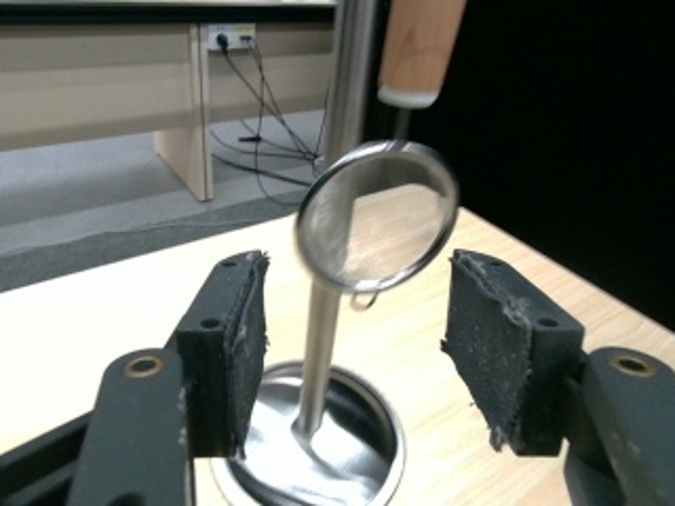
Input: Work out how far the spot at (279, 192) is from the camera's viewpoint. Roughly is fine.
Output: 7 feet.
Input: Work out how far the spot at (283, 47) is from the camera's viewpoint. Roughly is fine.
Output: 6 feet.
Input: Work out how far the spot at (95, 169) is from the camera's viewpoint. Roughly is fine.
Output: 6 feet.
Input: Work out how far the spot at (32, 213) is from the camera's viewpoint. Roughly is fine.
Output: 5 feet.
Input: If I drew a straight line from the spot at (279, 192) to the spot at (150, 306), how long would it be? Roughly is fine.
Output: Roughly 5 feet.
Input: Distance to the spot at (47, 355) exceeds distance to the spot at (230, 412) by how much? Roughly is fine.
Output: 1 foot.
